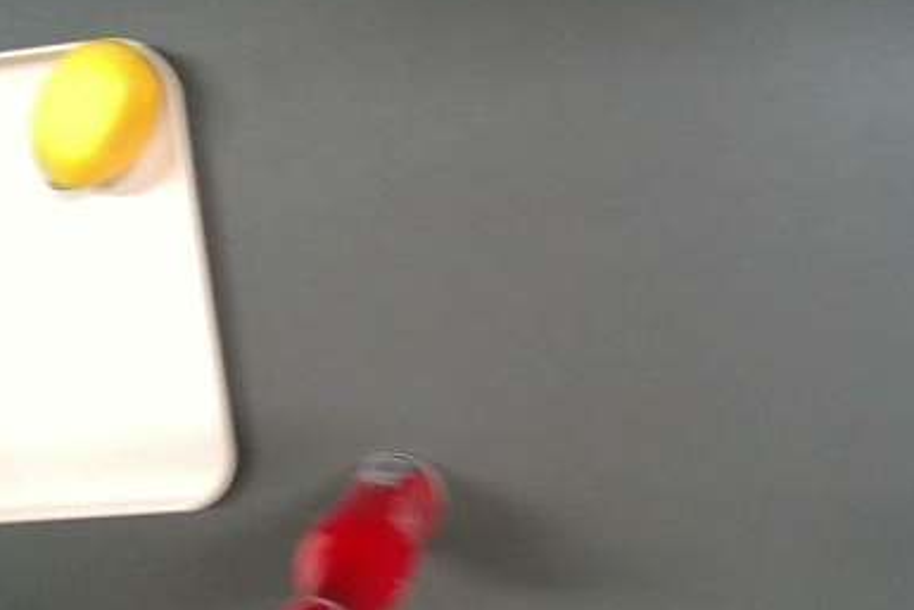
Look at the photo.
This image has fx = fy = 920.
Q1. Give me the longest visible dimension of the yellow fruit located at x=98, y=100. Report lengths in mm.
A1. 83

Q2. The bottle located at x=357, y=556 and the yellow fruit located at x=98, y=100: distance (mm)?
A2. 263

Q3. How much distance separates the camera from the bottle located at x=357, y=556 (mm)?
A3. 407

